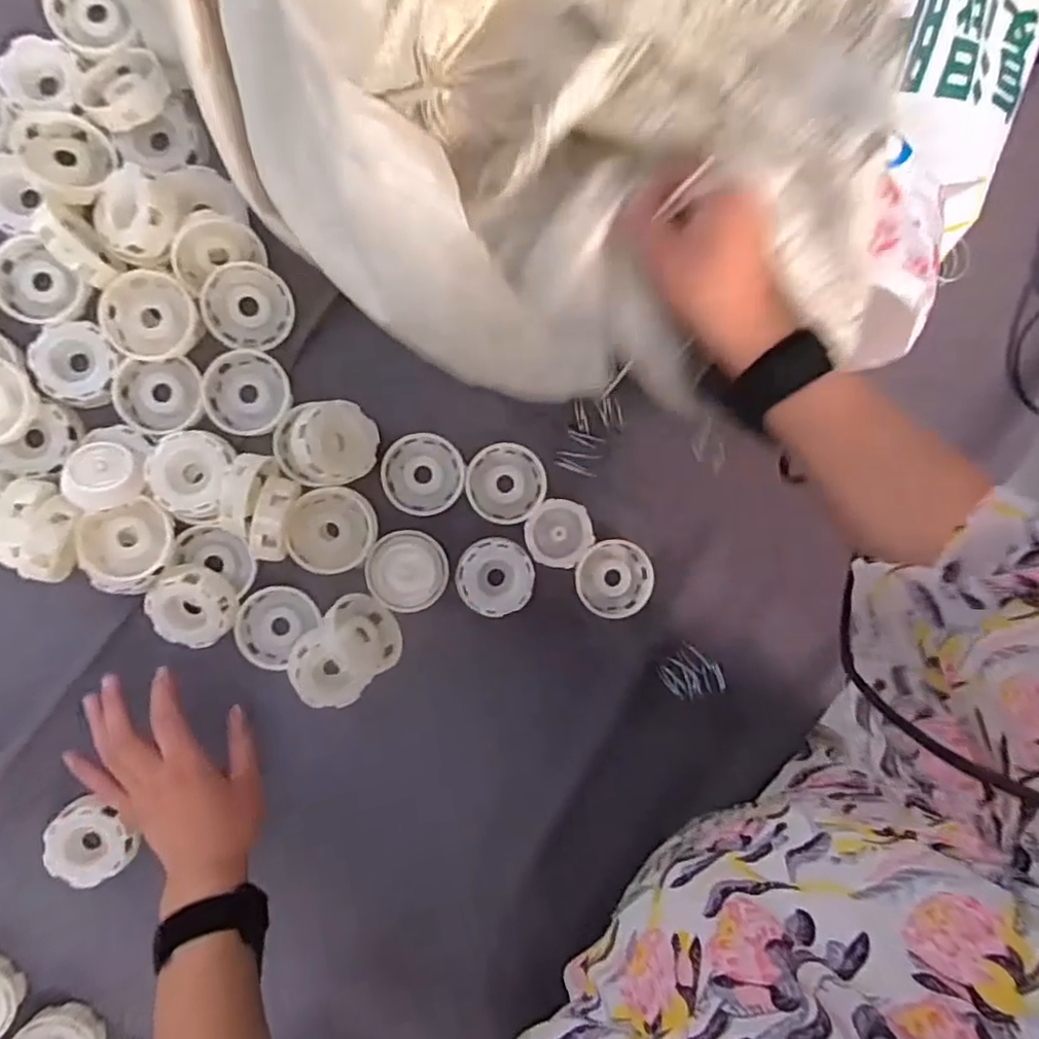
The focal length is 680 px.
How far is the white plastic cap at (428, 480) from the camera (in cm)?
52.7
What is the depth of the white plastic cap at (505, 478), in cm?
53.6
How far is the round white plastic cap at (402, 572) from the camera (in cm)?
51.3
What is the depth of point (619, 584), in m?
0.546
